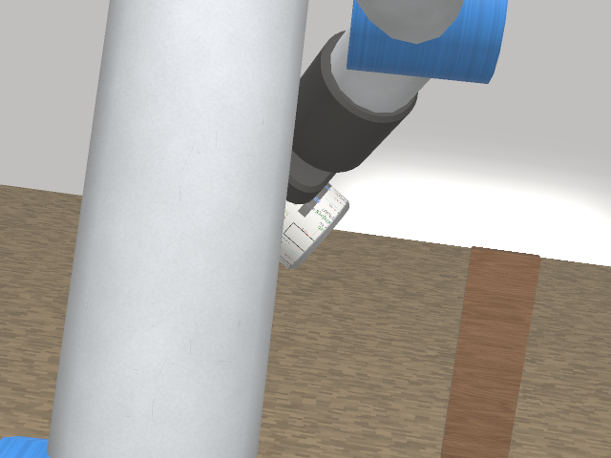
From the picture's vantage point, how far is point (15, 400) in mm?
2710

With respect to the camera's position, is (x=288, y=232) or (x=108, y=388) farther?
(x=288, y=232)

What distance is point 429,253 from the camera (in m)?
4.567

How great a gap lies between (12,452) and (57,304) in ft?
10.722

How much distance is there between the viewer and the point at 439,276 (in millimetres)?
4233

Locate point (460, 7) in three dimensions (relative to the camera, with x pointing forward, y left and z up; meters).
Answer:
(0.558, -0.087, 0.125)

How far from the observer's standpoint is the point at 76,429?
0.270 meters

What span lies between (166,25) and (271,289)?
0.268ft

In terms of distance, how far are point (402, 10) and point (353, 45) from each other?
5.7cm

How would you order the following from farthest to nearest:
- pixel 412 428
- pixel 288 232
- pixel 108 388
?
pixel 412 428, pixel 288 232, pixel 108 388

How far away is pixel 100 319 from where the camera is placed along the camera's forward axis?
27.3 cm

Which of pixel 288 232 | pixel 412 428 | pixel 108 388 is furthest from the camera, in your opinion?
pixel 412 428

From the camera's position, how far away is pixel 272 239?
0.955 ft

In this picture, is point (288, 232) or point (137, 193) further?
point (288, 232)

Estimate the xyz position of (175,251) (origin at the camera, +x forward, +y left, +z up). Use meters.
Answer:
(0.270, 0.035, -0.006)

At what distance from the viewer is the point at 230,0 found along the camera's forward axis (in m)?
0.281

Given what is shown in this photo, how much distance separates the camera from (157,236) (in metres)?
0.271

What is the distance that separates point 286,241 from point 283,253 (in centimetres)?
1.3

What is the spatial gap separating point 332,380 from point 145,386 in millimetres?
2824

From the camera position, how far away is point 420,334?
11.556 feet

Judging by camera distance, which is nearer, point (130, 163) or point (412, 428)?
point (130, 163)

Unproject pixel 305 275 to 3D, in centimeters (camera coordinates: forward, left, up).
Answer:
(405.8, 0.2, -18.9)

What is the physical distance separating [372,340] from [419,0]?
2.954 metres
